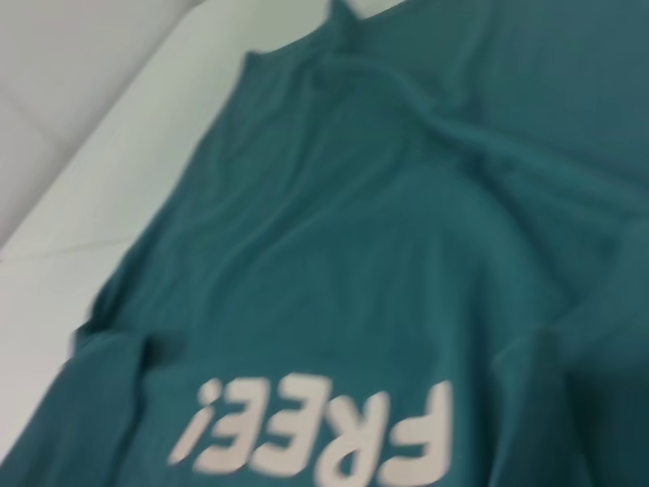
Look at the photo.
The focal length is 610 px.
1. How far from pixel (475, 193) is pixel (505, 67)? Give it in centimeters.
12.7
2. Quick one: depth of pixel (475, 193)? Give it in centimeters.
36.3
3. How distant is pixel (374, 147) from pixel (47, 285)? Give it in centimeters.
37.6
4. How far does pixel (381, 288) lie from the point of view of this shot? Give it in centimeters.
35.4
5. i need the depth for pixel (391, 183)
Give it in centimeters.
41.9
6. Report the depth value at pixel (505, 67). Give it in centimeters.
43.8
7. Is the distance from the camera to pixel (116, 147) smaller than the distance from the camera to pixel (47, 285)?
No
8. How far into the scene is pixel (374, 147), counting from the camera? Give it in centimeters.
46.1
